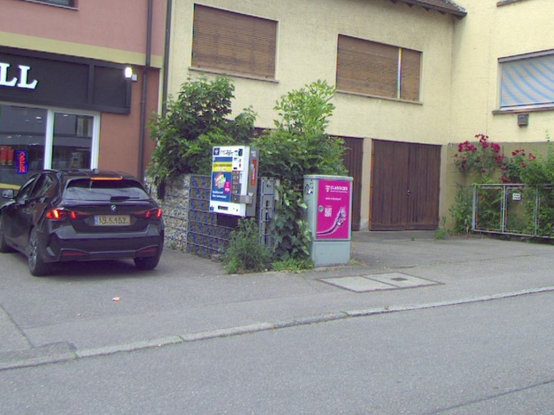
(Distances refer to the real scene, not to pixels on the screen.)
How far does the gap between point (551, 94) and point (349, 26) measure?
17.6 ft

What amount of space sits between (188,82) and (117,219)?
15.1 feet

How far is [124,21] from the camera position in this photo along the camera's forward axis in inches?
494

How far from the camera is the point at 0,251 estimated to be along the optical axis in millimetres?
10044

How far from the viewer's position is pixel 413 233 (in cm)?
1654

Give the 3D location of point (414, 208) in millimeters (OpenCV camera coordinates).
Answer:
(3938, 12, 18013)

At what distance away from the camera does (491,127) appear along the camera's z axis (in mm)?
17210

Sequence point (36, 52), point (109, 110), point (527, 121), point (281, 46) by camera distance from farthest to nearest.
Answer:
point (527, 121)
point (281, 46)
point (109, 110)
point (36, 52)

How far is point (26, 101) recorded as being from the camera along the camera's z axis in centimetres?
1179

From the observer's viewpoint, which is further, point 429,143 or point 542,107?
point 429,143

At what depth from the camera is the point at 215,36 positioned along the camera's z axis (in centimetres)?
1407

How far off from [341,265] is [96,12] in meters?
7.24

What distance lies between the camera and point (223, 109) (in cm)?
1201

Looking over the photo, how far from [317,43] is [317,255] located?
25.6 feet

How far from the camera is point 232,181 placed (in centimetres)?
918

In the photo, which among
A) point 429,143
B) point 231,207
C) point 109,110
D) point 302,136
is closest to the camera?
point 231,207

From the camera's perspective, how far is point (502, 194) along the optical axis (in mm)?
16597

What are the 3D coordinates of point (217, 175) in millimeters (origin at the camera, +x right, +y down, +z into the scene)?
(-949, -481, 9524)

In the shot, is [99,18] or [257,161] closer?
[257,161]

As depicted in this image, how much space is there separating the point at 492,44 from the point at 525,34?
3.29ft

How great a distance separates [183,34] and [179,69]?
79 cm

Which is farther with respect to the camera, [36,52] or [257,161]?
[36,52]

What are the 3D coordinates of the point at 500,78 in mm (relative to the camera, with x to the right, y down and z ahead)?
(6135, -3443, 17091)
